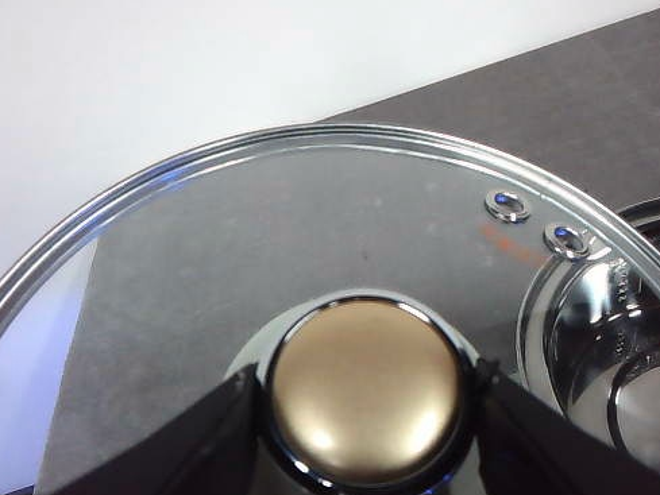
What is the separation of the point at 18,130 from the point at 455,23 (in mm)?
543

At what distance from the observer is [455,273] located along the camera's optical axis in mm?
532

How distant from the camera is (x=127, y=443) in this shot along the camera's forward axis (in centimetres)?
57.1

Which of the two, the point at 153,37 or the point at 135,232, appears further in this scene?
the point at 135,232

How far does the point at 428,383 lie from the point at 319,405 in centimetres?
2.1

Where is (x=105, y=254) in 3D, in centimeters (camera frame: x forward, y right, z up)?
(80.4, -28.5, -0.9)

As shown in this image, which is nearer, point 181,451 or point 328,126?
point 181,451

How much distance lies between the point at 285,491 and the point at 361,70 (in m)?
0.719

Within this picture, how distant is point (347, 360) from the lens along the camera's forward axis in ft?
0.381

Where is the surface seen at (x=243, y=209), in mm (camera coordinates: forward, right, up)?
(735, -102, 45)

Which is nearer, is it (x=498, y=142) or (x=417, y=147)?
(x=417, y=147)

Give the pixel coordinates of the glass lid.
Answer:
[328, 216]

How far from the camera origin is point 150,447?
94 millimetres

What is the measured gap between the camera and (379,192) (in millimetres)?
607

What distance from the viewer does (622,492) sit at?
0.249ft

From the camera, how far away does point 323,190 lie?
0.632 metres

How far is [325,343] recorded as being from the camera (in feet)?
0.387

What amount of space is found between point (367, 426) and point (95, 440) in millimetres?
547
